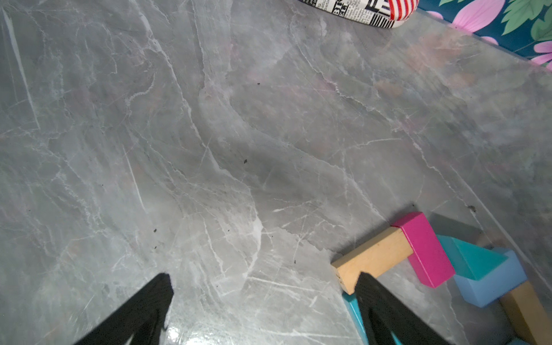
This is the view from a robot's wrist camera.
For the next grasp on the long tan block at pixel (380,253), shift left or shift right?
right
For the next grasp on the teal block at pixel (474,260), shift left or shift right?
right
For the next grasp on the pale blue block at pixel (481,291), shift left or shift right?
right
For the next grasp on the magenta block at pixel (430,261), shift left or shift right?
right
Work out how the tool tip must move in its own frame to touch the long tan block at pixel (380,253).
right by 10.6 centimeters, down by 5.8 centimeters, forward by 6.9 centimeters
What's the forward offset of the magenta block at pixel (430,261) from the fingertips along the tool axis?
approx. 6.6 centimeters
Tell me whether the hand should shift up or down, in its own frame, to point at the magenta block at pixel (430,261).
down
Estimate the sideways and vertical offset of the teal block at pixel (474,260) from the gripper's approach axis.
right by 18.6 centimeters, down by 5.6 centimeters
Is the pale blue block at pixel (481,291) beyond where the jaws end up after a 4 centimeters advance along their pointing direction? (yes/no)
yes
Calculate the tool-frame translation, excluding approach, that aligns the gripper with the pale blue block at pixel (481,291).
right by 20.2 centimeters, down by 8.8 centimeters
